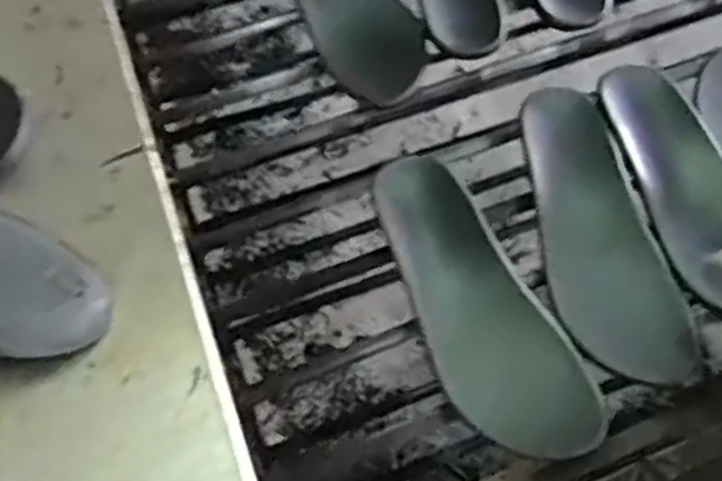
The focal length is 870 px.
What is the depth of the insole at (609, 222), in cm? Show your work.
Edges: (527, 97), (657, 385)
Real span ≈ 23.8 cm
Span in pixels = √((657 − 527)² + (385 − 97)²) = 316 px
Depth = focal length × real span ÷ span in pixels = 870 × 23.8 ÷ 316 = 65.5 cm
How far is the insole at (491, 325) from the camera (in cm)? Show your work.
Edges: (377, 172), (573, 458)
Real span ≈ 24.5 cm
Span in pixels = √((573 − 377)² + (458 − 172)²) = 347 px
Depth = focal length × real span ÷ span in pixels = 870 × 24.5 ÷ 347 = 61.4 cm
